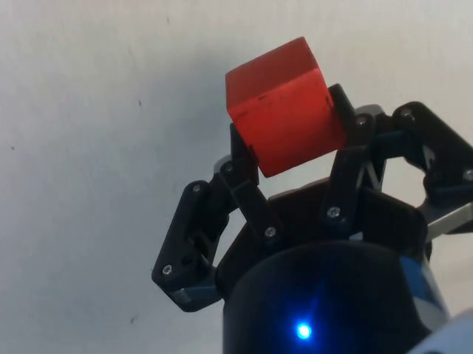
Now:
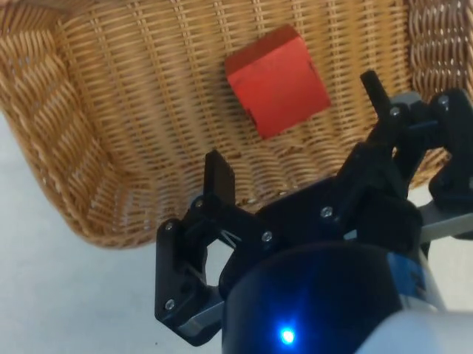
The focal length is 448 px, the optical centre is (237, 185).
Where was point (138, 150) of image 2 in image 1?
out of view
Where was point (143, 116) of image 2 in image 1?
out of view
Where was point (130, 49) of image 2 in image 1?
out of view
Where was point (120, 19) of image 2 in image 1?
out of view
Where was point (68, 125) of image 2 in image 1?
out of view
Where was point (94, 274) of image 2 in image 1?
out of view
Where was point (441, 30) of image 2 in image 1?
out of view
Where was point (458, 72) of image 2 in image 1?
out of view
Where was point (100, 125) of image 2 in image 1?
out of view
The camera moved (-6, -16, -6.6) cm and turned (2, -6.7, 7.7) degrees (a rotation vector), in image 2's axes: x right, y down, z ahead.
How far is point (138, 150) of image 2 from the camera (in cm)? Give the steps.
Match in image 1: out of view, so can't triangulate
Estimated depth ~ 34.7 cm
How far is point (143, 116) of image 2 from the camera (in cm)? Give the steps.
Match in image 1: out of view, so can't triangulate
Estimated depth ~ 33.6 cm
